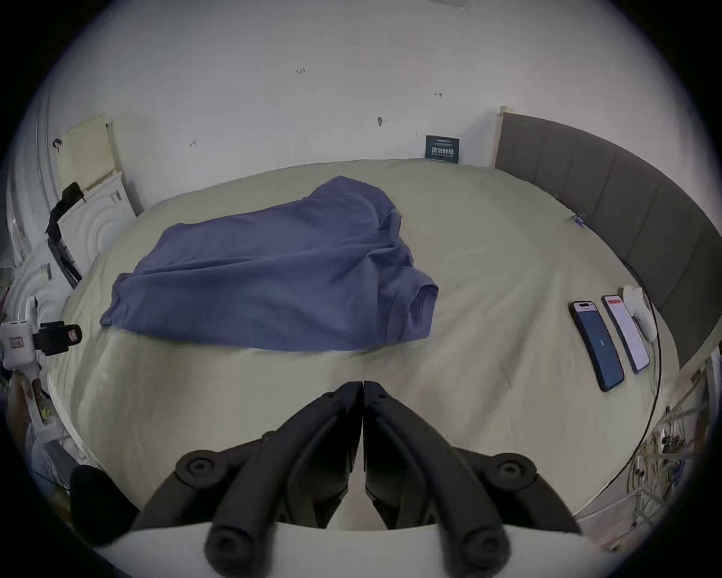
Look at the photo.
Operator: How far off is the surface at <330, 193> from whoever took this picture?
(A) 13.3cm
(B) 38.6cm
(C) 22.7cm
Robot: B
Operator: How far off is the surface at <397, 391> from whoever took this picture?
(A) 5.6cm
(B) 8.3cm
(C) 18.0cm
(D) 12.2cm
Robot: C
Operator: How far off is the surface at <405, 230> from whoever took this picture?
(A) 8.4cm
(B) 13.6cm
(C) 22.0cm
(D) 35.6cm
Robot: D
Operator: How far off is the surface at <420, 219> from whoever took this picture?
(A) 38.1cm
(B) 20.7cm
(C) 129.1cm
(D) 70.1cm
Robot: A
